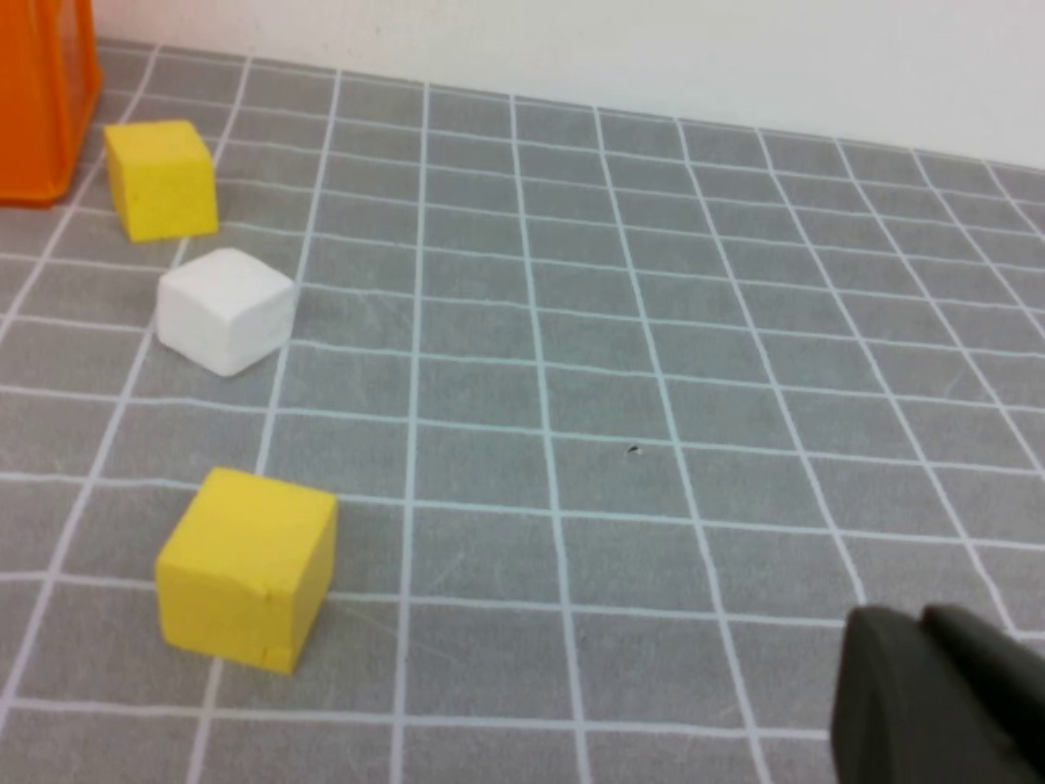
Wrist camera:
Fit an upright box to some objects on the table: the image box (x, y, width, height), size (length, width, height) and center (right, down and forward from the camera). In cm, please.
- yellow cube: [157, 469, 181, 206]; [3.7, 3.4, 3.5]; [-6.9, 4.8, 25.8] cm

